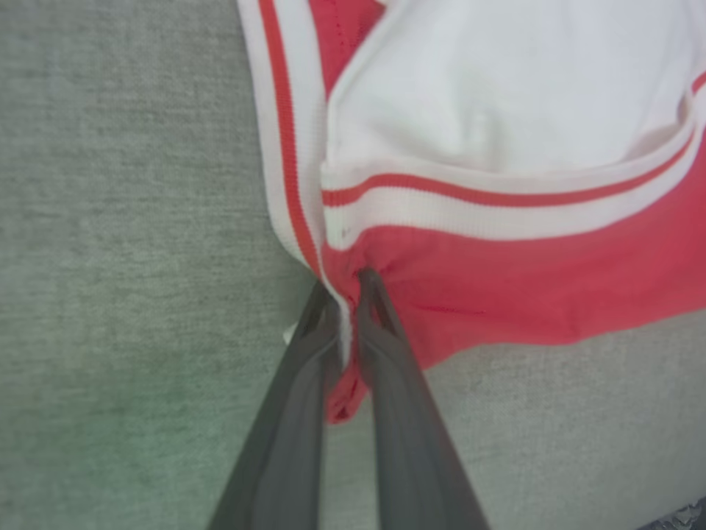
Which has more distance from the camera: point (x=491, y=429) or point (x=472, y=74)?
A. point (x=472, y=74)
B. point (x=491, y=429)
B
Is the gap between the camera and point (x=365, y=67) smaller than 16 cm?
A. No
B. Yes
B
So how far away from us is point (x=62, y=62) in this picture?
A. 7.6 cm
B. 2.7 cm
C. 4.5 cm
A
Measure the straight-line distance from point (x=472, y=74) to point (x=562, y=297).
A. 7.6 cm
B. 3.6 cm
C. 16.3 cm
A
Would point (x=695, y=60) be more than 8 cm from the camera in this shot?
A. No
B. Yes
B
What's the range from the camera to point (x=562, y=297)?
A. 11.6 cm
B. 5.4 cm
A
